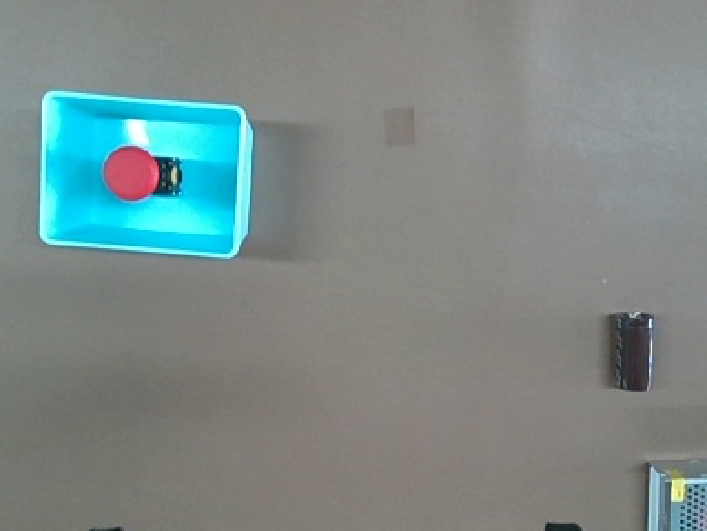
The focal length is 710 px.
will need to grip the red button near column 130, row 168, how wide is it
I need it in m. approx. 0.039 m
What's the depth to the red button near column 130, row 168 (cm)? approx. 49.9 cm
